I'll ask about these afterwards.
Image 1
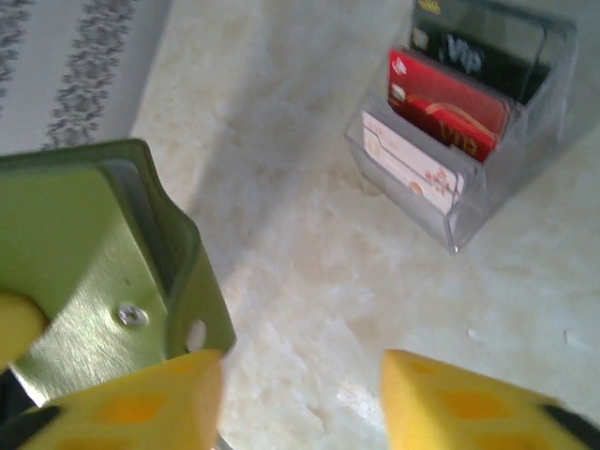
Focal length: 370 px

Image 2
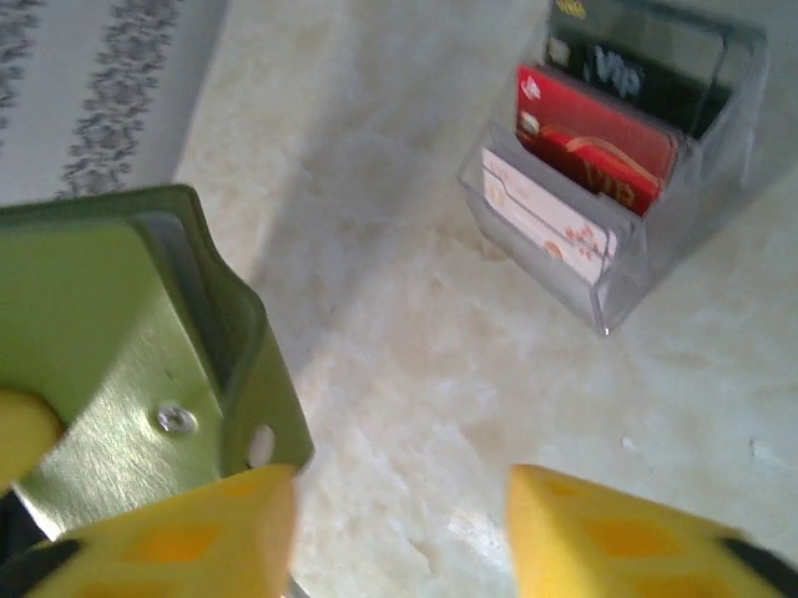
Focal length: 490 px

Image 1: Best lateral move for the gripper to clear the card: left.
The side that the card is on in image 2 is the right.
